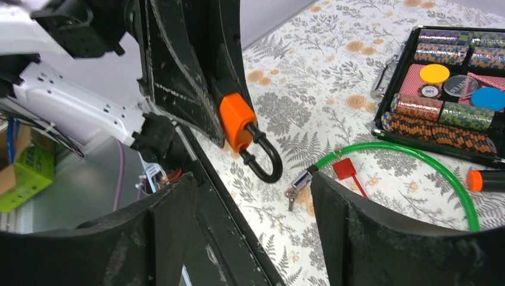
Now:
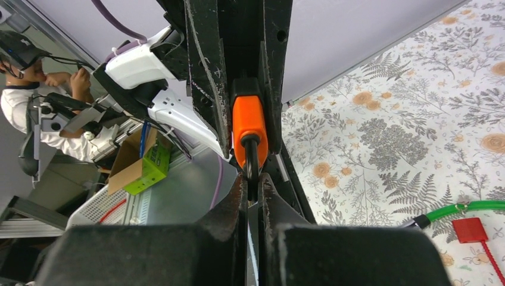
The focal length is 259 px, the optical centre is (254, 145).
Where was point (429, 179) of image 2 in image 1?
[314, 136]
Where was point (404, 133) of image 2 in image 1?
[292, 102]
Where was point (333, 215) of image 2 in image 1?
[242, 182]
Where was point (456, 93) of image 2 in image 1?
[326, 66]
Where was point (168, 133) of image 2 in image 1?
[47, 130]
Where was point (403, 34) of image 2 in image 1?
[283, 19]
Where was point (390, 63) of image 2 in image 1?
[275, 44]
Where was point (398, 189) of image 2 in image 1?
[293, 149]
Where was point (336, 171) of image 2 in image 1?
hidden
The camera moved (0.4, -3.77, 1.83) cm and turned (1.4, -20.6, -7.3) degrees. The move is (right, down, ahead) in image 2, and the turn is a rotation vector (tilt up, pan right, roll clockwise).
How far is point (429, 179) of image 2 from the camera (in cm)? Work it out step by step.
Match in image 1: (314, 136)
Lens distortion: small
Without the rotation = (314, 136) rotated by (-1.4, 20.6, 7.3) degrees = (426, 157)
Disparity in y = 157 - 179 = -22 px
Pixels from centre = 157 - 145 = 12 px
Depth = (focal length * move down - pixels from centre * move ahead) / disparity = (259 * (-3.77) - 12 * 1.83) / (-22) = (-976.43 - 21.96) / (-22) = -998.39 / (-22) = 45.4 cm
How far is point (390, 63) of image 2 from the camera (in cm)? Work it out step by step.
Match in image 1: (275, 44)
Lens distortion: small
Without the rotation = (275, 44) rotated by (-1.4, 20.6, 7.3) degrees = (389, 51)
Disparity in y = 51 - 63 = -12 px
Pixels from centre = 51 - 145 = -94 px
Depth = (focal length * move down - pixels from centre * move ahead) / disparity = (259 * (-3.77) - (-94) * 1.83) / (-12) = (-976.43 - (-172.02)) / (-12) = -804.41 / (-12) = 67.0 cm
